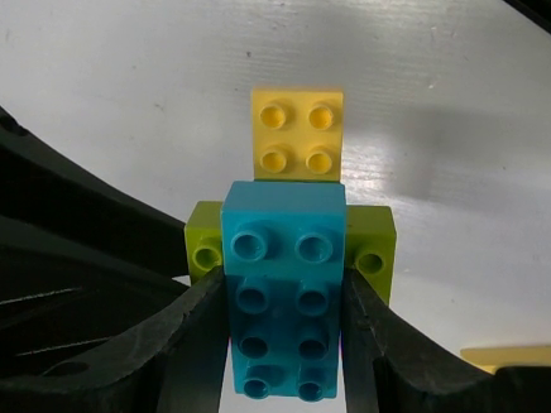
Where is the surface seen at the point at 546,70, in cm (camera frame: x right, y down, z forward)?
(12.9, -6.5, 22.8)

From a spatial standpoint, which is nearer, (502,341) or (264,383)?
(264,383)

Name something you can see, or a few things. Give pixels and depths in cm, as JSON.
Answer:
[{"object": "cyan brick", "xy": [283, 283], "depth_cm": 13.6}]

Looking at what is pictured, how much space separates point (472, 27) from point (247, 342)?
189 mm

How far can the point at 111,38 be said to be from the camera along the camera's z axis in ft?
1.10

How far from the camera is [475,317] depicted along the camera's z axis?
27.8 cm

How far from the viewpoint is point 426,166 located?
0.27 m

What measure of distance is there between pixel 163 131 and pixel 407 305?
194mm

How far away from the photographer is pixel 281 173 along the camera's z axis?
0.16 metres

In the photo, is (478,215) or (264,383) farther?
(478,215)

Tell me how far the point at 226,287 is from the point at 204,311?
0.03 metres

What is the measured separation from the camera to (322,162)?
162 millimetres

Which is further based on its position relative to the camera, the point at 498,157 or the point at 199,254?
the point at 498,157

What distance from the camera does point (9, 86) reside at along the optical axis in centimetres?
39.3

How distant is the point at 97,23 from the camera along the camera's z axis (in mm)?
338

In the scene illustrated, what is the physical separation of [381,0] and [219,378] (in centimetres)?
20.9

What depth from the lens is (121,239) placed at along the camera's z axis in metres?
0.17

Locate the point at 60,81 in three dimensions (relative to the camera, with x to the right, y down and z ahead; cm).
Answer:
(-15.5, -9.0, 36.8)
